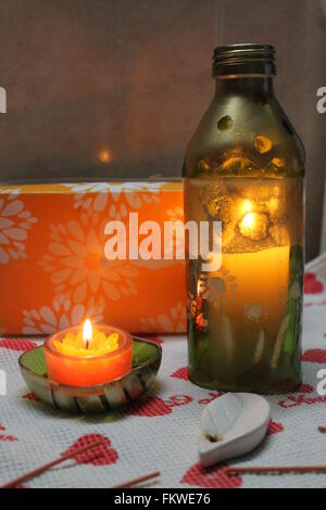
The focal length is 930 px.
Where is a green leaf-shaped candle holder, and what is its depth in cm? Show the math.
Position in the image: (98, 392)
Opposite edges: (28, 387), (157, 373)
Apparent span = √((157 - 28)² + (387 - 373)²) = 130 px
Physical span ≈ 7.2 cm
Depth = focal length × physical span / apparent span = 930 × 7.2 / 130 = 51.5 cm
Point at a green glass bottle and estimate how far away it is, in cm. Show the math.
Position in the image: (252, 230)
Opposite edges: (246, 45), (249, 390)
Apparent span = √((249 - 246)² + (390 - 45)²) = 345 px
Physical span ≈ 20.0 cm
Depth = focal length × physical span / apparent span = 930 × 20.0 / 345 = 53.9 cm
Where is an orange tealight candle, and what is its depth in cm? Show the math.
Position in the image: (88, 355)
Opposite edges: (46, 360), (132, 349)
Apparent span = √((132 - 46)² + (360 - 349)²) = 87 px
Physical span ≈ 4.9 cm
Depth = focal length × physical span / apparent span = 930 × 4.9 / 87 = 52.4 cm
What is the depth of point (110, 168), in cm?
71.4
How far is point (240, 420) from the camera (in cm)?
50.0
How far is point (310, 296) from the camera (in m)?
0.75
